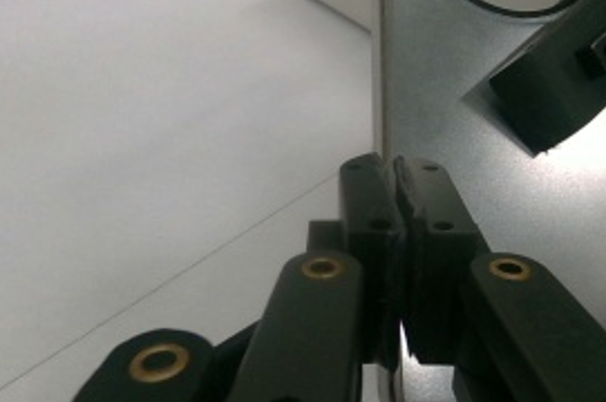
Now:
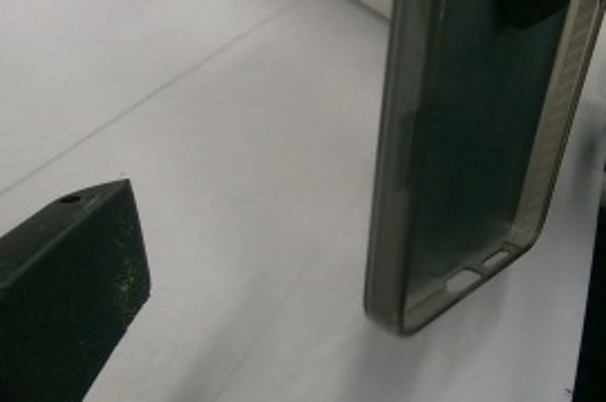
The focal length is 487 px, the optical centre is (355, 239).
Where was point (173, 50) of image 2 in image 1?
[335, 151]
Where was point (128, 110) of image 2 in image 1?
[295, 199]
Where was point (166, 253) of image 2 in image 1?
hidden
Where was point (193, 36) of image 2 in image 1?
[352, 140]
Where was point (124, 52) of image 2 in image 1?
[298, 153]
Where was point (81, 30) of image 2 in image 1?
[270, 135]
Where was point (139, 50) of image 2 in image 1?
[310, 151]
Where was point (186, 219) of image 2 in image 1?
hidden
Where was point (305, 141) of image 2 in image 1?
hidden
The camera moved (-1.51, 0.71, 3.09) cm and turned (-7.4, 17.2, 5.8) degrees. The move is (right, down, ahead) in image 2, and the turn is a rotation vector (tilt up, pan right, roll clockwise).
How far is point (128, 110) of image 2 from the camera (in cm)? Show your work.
Same point in image 1: (295, 199)
Lens distortion: small
Corrected for the turn = (295, 199) rotated by (7.4, -17.2, -5.8) degrees = (125, 143)
Disparity in y = 143 - 110 = 33 px
Pixels from centre = 143 - 239 = -96 px
Depth = (focal length * move down - pixels from centre * move ahead) / disparity = (487 * 0.71 - (-96) * 3.09) / 33 = (345.77 - (-296.64)) / 33 = 642.41 / 33 = 19.5 cm
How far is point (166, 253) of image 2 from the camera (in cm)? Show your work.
Same point in image 1: hidden, so can't triangulate
Depth by eye ≈ 15.9 cm
